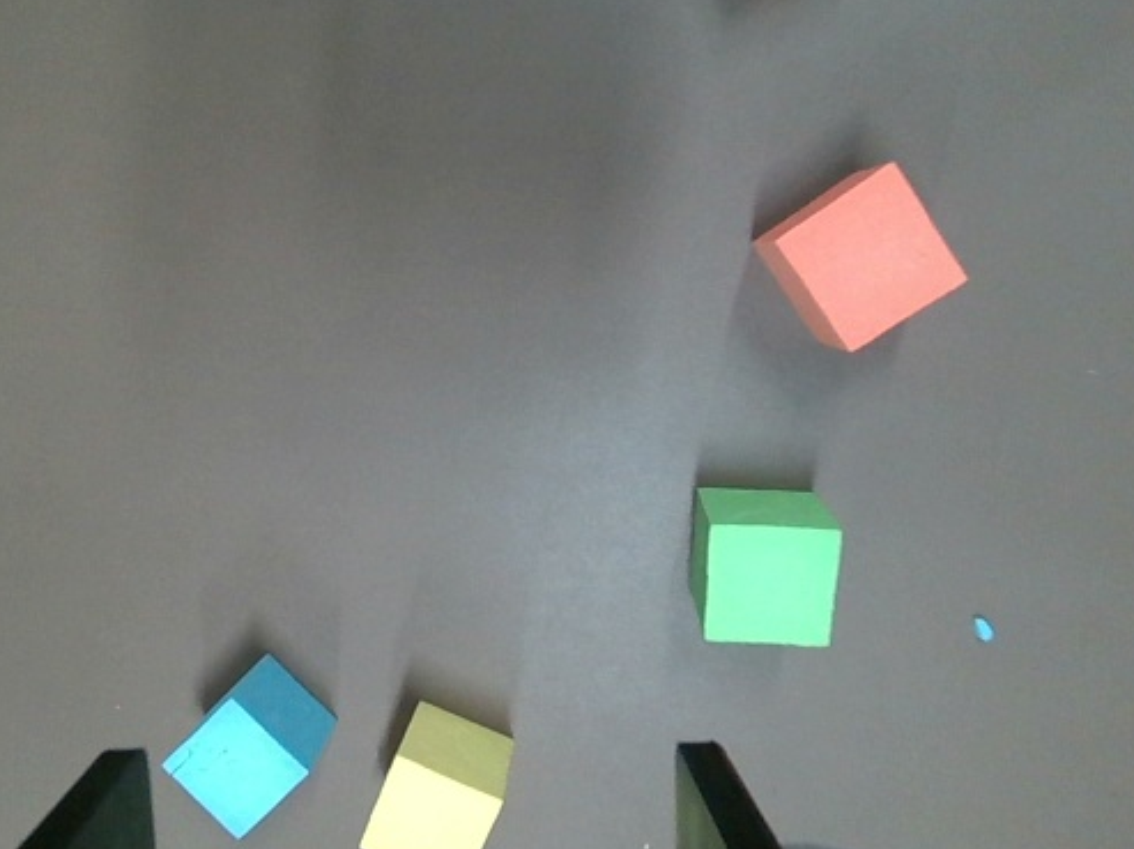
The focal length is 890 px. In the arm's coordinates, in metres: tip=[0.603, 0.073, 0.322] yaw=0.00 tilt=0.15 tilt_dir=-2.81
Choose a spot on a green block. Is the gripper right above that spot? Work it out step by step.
Green block: at (769, 544)
Where the gripper would land: (532, 443)
Error right in the picture ≈ 0.115 m
Error up in the picture ≈ -0.037 m
Picture right, in the arm's axes = (cos(yaw), sin(yaw)) = (cos(0.00), sin(0.00)) = (1.000, 0.000)
Picture up, in the arm's axes = (-sin(yaw), cos(yaw)) = (0.000, 1.000)
Move = error right × picture right + error up × picture up = 0.115 × (1.000, 0.000) + (-0.037) × (0.000, 1.000) = (0.115, -0.037) m
New position = tip + move = (0.603, 0.073) + (0.115, -0.037) = (0.718, 0.036) m
Length of the move = √(0.115² + (-0.037)²) = 0.121 m
Lined up (within 0.02 m)? 0.121 ≥ 0.02, so no
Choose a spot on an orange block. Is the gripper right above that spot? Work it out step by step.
Orange block: at (861, 261)
Where the gripper would land: (532, 443)
Error right in the picture ≈ 0.150 m
Error up in the picture ≈ 0.094 m
Picture right, in the arm's axes = (cos(yaw), sin(yaw)) = (cos(0.00), sin(0.00)) = (1.000, 0.000)
Picture up, in the arm's axes = (-sin(yaw), cos(yaw)) = (0.000, 1.000)
Move = error right × picture right + error up × picture up = 0.150 × (1.000, 0.000) + 0.094 × (0.000, 1.000) = (0.150, 0.094) m
New position = tip + move = (0.603, 0.073) + (0.150, 0.094) = (0.753, 0.167) m
Length of the move = √(0.150² + 0.094²) = 0.177 m
Lined up (within 0.02 m)? 0.177 ≥ 0.02, so no
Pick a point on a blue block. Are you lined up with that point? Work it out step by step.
Blue block: at (263, 737)
Where the gripper would land: (532, 443)
Error right in the picture ≈ -0.139 m
Error up in the picture ≈ -0.150 m
Picture right, in the arm's axes = (cos(yaw), sin(yaw)) = (cos(0.00), sin(0.00)) = (1.000, 0.000)
Picture up, in the arm's axes = (-sin(yaw), cos(yaw)) = (0.000, 1.000)
Move = error right × picture right + error up × picture up = -0.139 × (1.000, 0.000) + (-0.150) × (0.000, 1.000) = (-0.139, -0.150) m
New position = tip + move = (0.603, 0.073) + (-0.139, -0.150) = (0.464, -0.077) m
Length of the move = √((-0.139)² + (-0.150)²) = 0.205 m
Lined up (within 0.02 m)? 0.205 ≥ 0.02, so no
